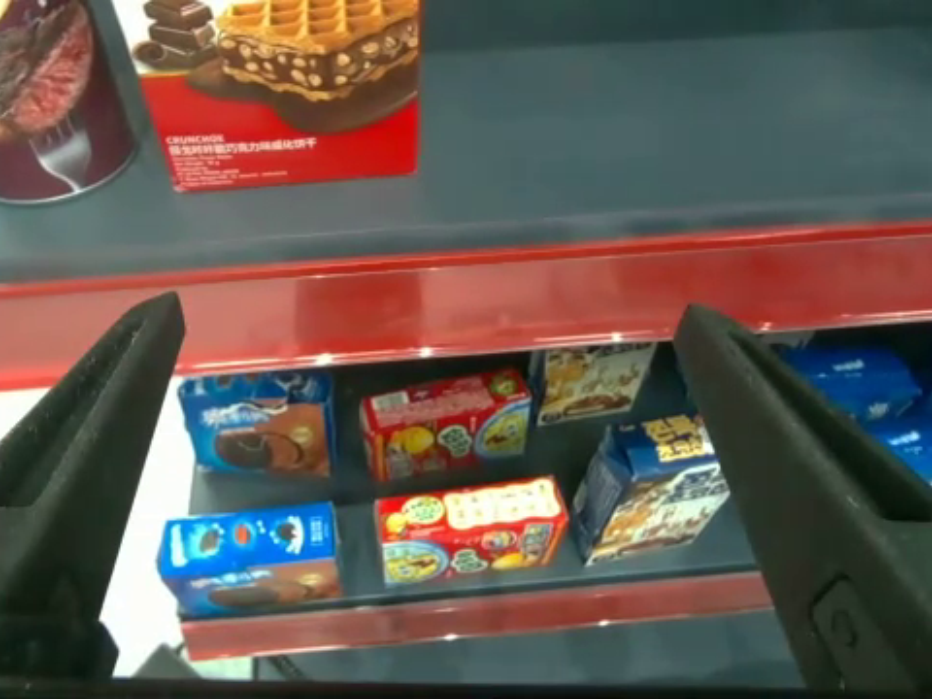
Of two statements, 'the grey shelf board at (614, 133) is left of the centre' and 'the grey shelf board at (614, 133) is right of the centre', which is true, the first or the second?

The second

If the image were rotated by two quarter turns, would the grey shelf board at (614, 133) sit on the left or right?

Left

